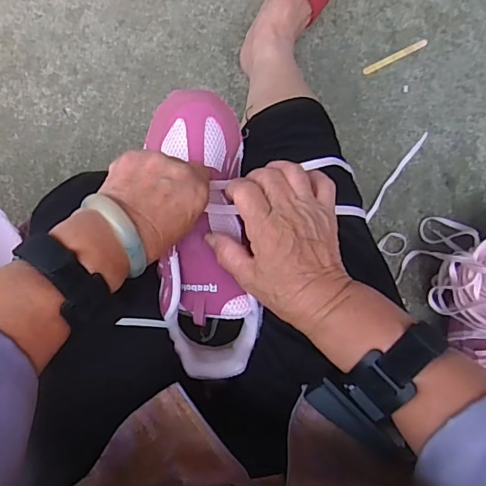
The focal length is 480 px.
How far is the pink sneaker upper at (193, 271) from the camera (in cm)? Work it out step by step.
Opposite edges: (185, 90), (218, 379)
True span ~ 26.4 cm
Span in pixels = sqrt((218 - 185)**2 + (379 - 90)**2) = 291 px
Depth = focal length * true span / span in pixels = 480 * 26.4 / 291 = 43.5 cm
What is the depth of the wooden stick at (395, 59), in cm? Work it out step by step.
Opposite edges: (362, 74), (428, 41)
True span ~ 11.7 cm
Span in pixels = sqrt((428 - 362)**2 + (74 - 41)**2) = 74 px
Depth = focal length * true span / span in pixels = 480 * 11.7 / 74 = 75.9 cm
